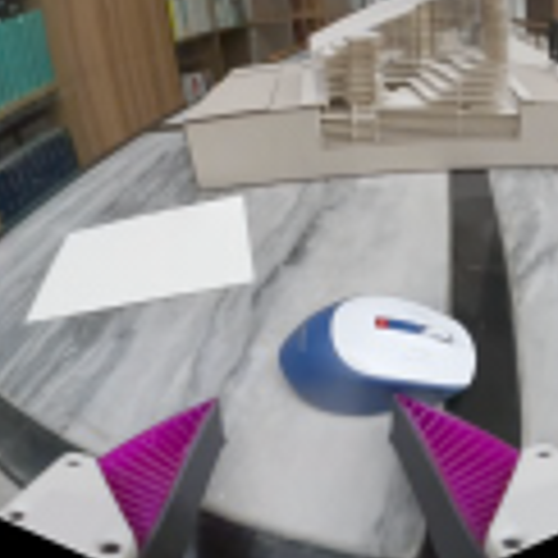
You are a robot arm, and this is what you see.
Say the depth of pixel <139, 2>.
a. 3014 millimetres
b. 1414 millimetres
b
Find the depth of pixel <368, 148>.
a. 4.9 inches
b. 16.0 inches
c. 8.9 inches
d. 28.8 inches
b
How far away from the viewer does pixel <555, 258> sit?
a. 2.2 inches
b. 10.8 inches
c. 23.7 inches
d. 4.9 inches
b
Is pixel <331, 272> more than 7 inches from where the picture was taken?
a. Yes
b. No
a
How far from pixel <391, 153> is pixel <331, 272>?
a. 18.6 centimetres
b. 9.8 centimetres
a
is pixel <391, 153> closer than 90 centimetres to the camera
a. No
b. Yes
b
